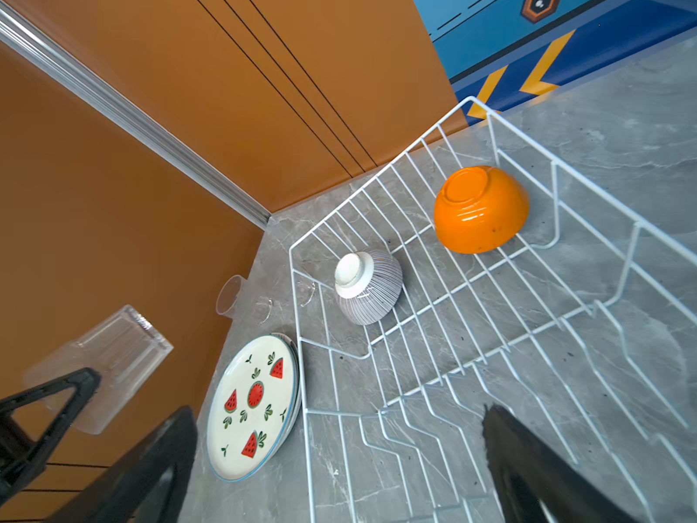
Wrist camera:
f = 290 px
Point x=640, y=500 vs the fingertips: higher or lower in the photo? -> Lower.
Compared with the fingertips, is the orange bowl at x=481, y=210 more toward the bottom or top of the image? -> Top.
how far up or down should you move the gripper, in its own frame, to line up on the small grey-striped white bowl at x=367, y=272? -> Down 11.7 centimetres.
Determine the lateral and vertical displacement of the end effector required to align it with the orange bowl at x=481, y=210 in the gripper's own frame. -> Right 16.9 centimetres; down 2.5 centimetres.
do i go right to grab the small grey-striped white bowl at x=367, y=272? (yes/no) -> Yes.
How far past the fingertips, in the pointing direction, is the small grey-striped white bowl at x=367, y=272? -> 28.8 centimetres.
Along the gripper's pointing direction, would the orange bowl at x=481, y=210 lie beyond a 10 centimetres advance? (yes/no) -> Yes.
